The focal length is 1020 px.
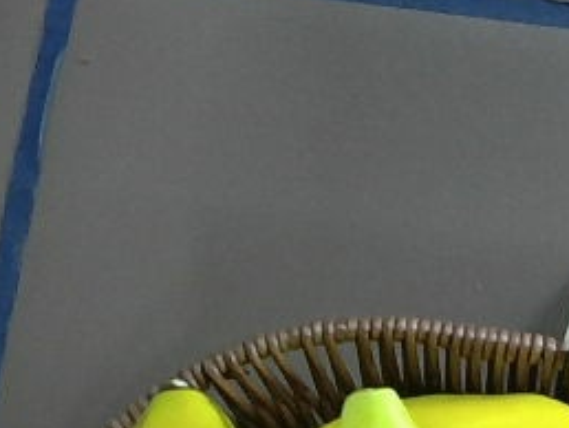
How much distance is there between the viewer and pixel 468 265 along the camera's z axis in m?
0.327

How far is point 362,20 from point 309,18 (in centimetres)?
1.8

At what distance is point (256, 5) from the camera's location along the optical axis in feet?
1.169

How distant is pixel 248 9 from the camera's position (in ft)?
1.170

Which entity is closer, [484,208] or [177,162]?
[484,208]

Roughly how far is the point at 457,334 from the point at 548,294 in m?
0.057

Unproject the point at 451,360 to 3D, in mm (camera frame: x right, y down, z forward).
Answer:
(46, 41, 282)

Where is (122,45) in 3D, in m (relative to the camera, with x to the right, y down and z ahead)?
(-0.053, -0.056, 0.362)

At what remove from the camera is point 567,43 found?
0.335m

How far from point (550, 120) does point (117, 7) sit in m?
0.151

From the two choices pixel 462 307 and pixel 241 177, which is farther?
pixel 241 177

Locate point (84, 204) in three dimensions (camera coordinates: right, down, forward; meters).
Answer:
(-0.065, -0.003, 0.355)

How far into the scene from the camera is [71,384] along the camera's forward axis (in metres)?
0.344

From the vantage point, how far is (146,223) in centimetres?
35.0

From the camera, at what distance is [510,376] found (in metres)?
0.285

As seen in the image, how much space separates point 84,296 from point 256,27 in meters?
0.106

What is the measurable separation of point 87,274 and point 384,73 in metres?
0.118

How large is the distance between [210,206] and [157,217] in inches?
0.70

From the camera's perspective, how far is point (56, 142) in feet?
1.182

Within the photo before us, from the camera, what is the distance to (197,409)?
0.263m
